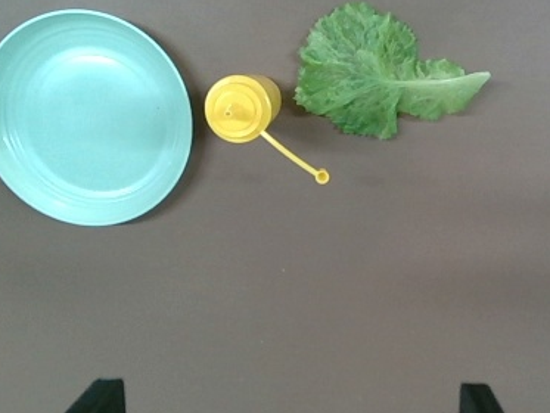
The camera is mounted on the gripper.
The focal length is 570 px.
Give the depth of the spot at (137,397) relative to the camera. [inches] Looks like 25.1 inches.
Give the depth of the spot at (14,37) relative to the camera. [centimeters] I'd say 53.0 centimeters.
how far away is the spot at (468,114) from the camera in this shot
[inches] I'd say 20.8 inches.
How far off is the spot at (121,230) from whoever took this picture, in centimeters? Approximately 59.2 centimeters.
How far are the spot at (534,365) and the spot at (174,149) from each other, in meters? Around 0.431 meters.
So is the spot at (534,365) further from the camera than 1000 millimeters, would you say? no
